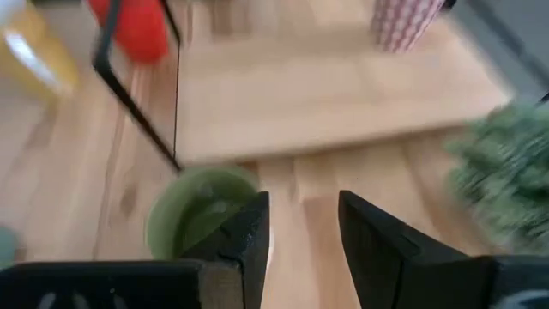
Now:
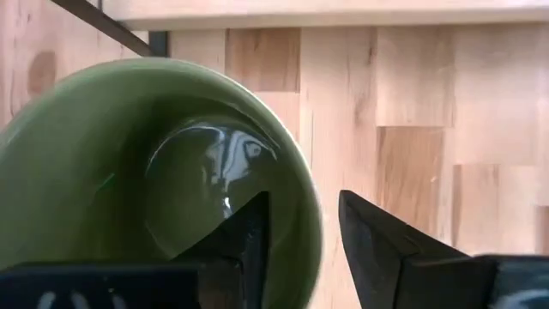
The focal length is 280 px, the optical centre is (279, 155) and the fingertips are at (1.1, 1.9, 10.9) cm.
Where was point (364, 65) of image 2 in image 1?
[290, 174]
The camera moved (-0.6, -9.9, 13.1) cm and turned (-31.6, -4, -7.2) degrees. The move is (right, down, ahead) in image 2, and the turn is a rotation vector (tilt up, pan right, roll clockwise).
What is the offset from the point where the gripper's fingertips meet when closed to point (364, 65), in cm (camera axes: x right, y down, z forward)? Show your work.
Same point in image 1: (290, 174)
Lens distortion: small
With the camera's turn undone = (290, 174) rotated by (31.6, 4, 7.2) degrees = (321, 11)
Shift in y = 11 - 65 = -54 px
Pixels from centre = 11 - 155 = -144 px
Depth = (focal length * move down - pixels from centre * move ahead) / shift = (280 * (-9.9) - (-144) * 13.1) / (-54) = (-2772 - (-1886.4)) / (-54) = -885.6 / (-54) = 16.4 cm
Right of the camera = (x - centre x) * depth / focal length = (364 - 279) * 16.4 / 280 = 5.0 cm
Down from the camera = (y - centre y) * depth / focal length = (65 - 155) * 16.4 / 280 = -5.3 cm
From the fingertips = (right, down, depth) - fingertips = (5.0, -5.3, 16.4) - (1.1, 1.9, 10.9) = (3.9, -7.2, 5.5) cm
Between the fingers? no
